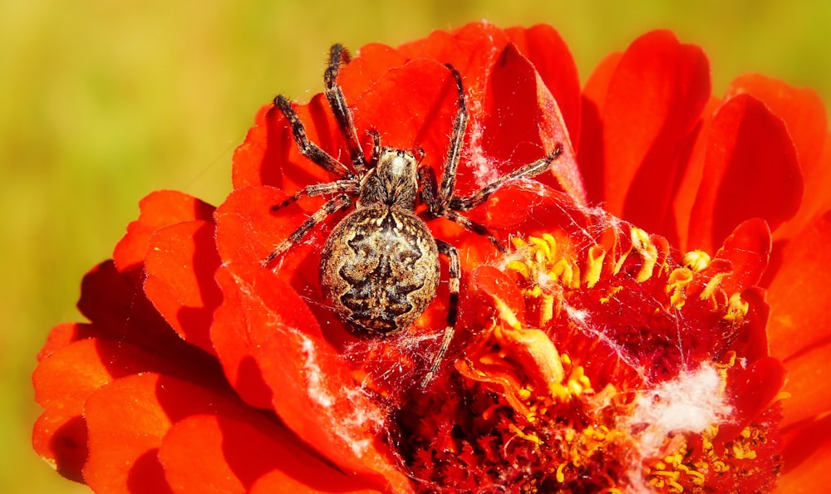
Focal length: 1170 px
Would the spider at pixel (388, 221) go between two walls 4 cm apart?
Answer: Yes
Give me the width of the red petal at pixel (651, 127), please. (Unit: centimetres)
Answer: 0.9
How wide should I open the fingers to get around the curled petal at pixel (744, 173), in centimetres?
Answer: 0.9
